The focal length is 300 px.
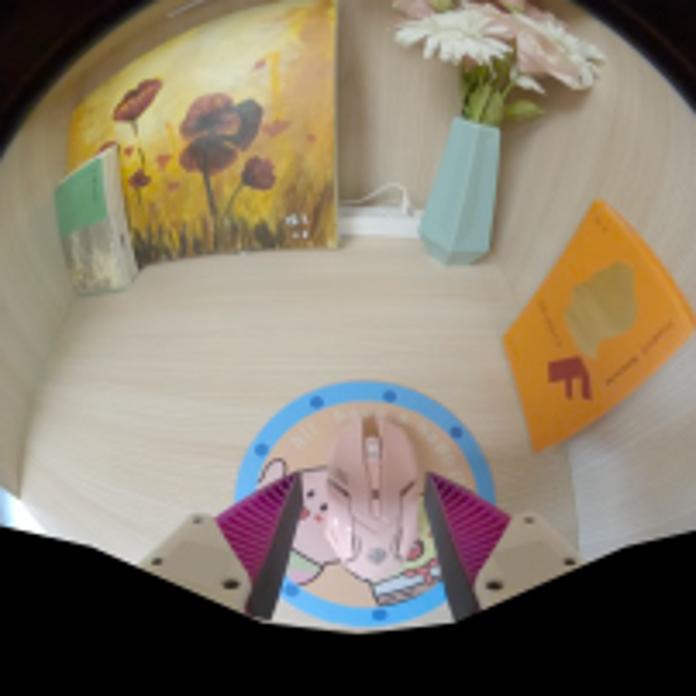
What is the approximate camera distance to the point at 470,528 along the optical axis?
0.09 meters

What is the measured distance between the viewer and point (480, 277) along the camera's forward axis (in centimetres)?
37.1

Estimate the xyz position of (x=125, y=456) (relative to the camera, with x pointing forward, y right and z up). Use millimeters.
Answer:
(227, -228, -106)

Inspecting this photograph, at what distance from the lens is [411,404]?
263 millimetres

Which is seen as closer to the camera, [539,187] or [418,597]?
[418,597]

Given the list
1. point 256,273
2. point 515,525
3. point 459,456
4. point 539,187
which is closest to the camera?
point 515,525

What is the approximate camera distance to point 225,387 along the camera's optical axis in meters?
0.28

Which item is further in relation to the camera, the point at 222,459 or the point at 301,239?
the point at 301,239

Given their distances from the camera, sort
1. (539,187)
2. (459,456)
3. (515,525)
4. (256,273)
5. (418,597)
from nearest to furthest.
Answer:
(515,525)
(418,597)
(459,456)
(539,187)
(256,273)

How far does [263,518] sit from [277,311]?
0.26 m

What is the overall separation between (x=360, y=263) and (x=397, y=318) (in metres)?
0.10

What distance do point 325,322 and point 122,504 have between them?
0.29 metres

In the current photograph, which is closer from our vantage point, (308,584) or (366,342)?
(308,584)

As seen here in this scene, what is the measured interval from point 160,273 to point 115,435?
0.855 feet

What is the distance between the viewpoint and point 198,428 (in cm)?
25.0

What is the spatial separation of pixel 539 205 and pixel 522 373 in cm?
20.0

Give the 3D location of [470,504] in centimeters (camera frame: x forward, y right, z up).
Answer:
(11.0, 5.3, -6.7)

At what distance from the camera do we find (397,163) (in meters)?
0.38

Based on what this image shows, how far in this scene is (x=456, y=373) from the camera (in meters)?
0.28

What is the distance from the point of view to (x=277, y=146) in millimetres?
292

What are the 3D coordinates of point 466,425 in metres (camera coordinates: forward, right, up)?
(0.251, 0.107, -0.069)

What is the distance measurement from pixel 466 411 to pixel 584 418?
11.2 cm

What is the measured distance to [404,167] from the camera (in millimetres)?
384
